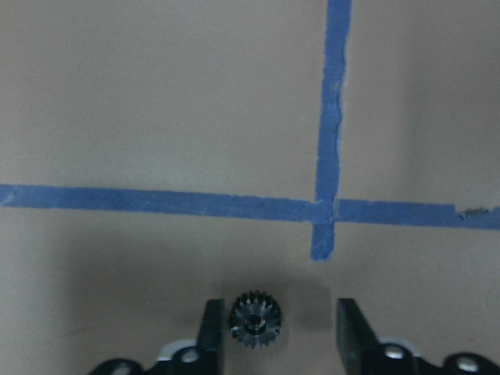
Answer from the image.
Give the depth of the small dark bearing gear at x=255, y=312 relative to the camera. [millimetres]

about 153 millimetres

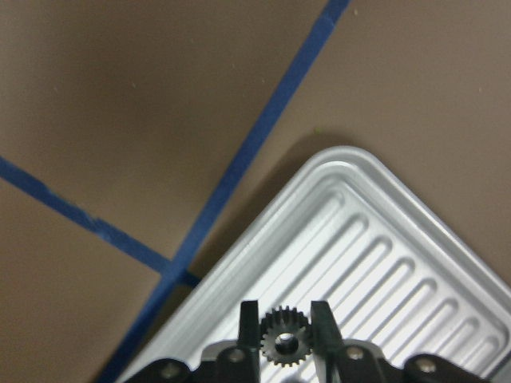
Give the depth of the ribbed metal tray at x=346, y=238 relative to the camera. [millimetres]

about 218 millimetres

